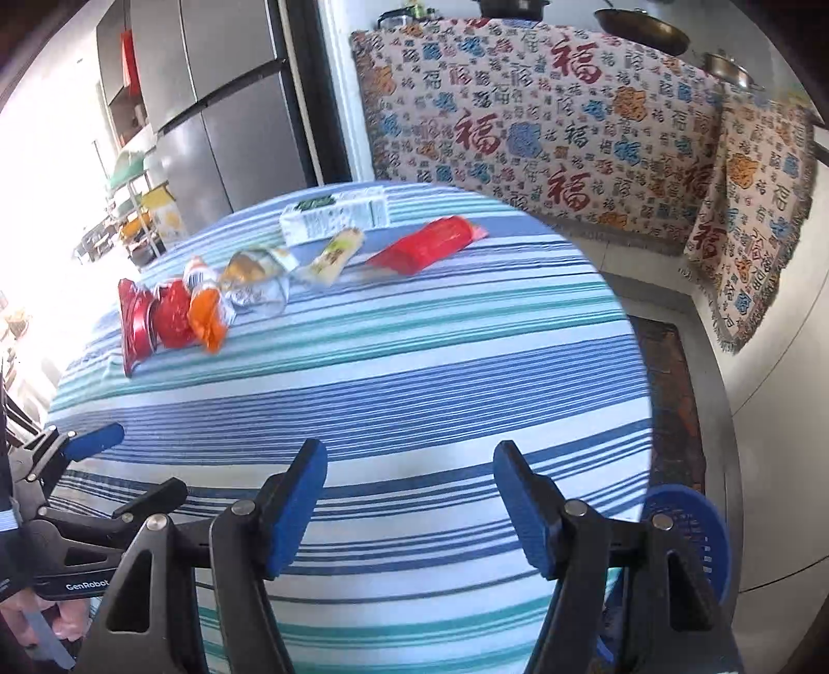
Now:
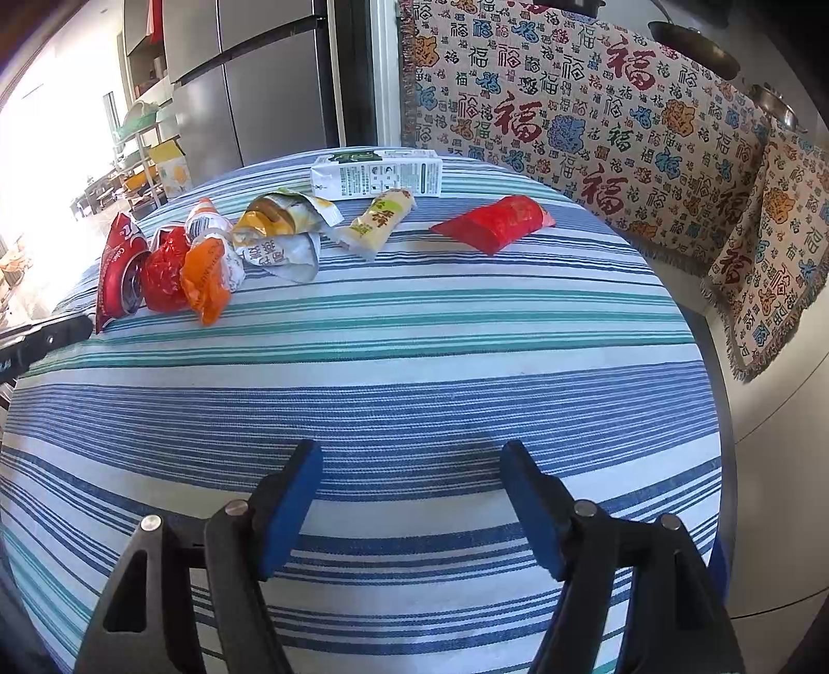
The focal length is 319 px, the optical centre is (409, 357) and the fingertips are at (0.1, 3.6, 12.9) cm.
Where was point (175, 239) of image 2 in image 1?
[176, 290]
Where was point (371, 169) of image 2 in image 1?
[328, 213]
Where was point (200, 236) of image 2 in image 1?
[197, 287]
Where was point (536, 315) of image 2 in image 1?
[458, 317]
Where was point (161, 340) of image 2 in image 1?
[179, 368]
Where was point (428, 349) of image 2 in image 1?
[369, 354]
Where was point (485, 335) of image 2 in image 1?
[413, 338]
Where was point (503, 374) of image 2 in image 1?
[426, 365]
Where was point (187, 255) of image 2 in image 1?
[191, 302]
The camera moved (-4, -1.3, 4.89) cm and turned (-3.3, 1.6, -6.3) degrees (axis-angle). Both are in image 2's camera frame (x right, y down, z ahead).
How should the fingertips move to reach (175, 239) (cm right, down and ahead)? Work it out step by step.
Same point in image 1: (176, 290)
Lens distortion: too large to triangulate
Depth by eye ≈ 15.5 cm
Right of the camera ≈ -15.3 cm
Down from the camera ≈ -7.7 cm
From the fingertips = (right, down, depth) − fingertips = (-15.3, -7.7, 15.5) − (0.1, 3.6, 12.9) = (-15.4, -11.3, 2.6) cm
If I closed now, would that point be between the fingertips? no
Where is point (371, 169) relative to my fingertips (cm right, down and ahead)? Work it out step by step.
Same point in image 1: (328, 213)
Lens distortion: too large to triangulate
Depth by eye ≈ 23.8 cm
Right of the camera ≈ -3.3 cm
Down from the camera ≈ -16.2 cm
From the fingertips = (right, down, depth) − fingertips = (-3.3, -16.2, 23.8) − (0.1, 3.6, 12.9) = (-3.4, -19.8, 10.9) cm
If I closed now, would that point be between the fingertips? no
